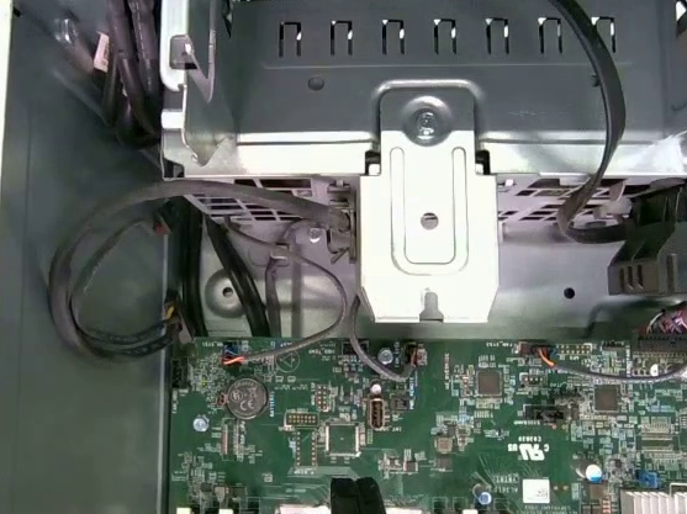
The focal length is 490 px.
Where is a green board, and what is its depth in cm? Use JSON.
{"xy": [481, 424], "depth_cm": 24.4}
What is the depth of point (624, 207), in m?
0.218
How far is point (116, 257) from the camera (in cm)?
19.3
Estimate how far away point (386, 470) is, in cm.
24.5
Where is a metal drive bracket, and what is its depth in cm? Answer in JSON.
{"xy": [427, 213], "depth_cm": 17.2}
